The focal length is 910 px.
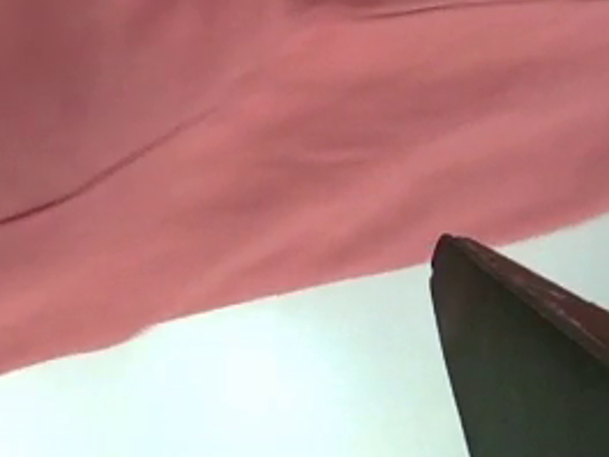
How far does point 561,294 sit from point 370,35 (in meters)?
0.14

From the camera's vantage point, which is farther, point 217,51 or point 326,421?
point 326,421

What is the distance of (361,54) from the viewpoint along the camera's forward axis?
0.25 meters

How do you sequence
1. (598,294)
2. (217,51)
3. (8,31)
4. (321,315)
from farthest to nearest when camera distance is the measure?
(598,294)
(321,315)
(217,51)
(8,31)

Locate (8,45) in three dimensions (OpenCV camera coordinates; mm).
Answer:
(-64, -39, 186)

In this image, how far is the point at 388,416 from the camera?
0.34 metres

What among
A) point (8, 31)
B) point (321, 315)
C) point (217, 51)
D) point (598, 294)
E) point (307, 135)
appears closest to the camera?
point (8, 31)

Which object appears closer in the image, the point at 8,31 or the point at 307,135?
the point at 8,31

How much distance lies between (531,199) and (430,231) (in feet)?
0.15

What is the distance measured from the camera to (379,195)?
10.96 inches

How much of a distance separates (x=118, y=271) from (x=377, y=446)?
150 mm

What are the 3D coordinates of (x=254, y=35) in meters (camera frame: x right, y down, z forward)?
(-0.013, -0.048, 0.225)

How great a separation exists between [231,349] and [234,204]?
1.99 inches

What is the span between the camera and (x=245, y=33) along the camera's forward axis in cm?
22.3

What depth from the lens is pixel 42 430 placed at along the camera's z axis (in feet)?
0.80

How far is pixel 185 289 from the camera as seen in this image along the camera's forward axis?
0.25 m

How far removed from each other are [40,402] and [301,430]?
4.07 inches

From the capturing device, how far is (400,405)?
34.1cm

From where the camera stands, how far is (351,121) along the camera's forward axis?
0.26 m

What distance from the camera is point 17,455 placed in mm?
242

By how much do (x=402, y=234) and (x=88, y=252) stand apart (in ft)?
0.36

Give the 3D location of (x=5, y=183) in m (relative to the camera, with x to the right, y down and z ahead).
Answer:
(-0.069, -0.010, 0.202)

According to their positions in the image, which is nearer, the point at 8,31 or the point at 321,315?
the point at 8,31
